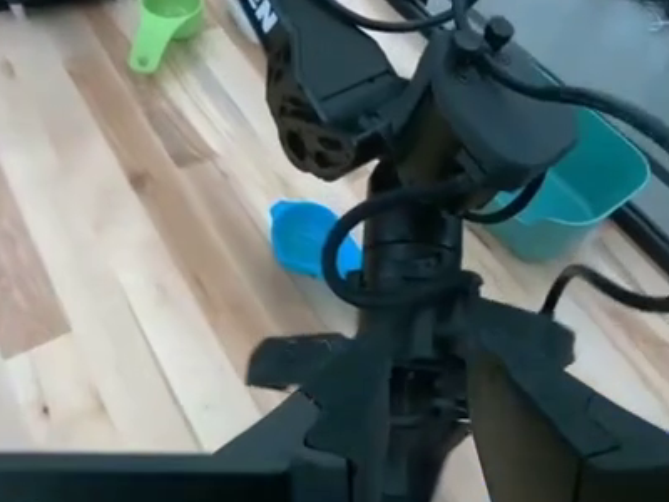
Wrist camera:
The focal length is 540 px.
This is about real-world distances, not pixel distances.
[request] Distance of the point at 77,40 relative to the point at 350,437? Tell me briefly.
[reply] Somewhere around 65.2 cm.
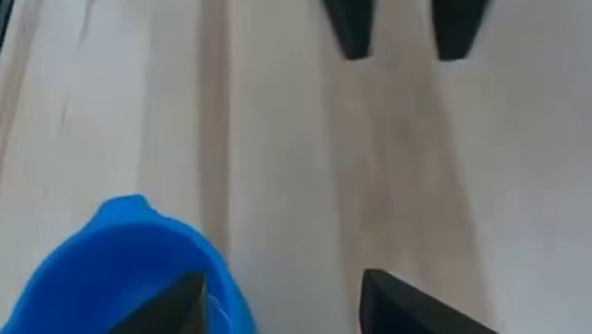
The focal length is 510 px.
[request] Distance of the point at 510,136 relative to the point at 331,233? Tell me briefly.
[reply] Somewhere around 7.5 cm.
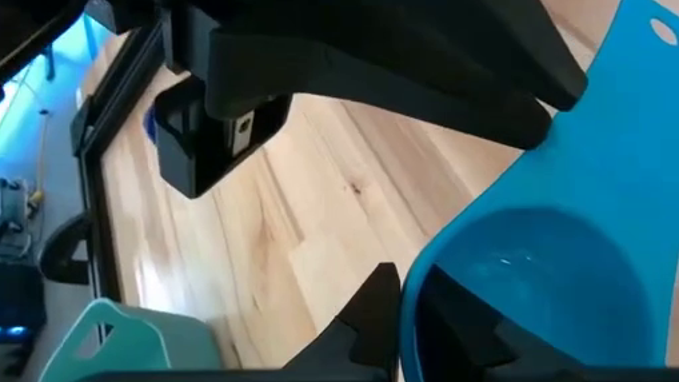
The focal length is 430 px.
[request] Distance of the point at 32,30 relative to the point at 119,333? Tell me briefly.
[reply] Somewhere around 29.5 cm.
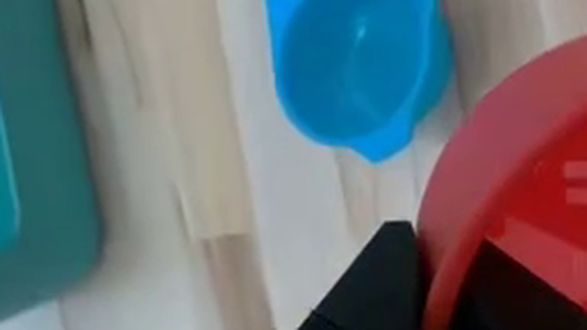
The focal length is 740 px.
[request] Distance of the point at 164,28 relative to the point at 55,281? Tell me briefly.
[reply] Somewhere around 12.0 cm.
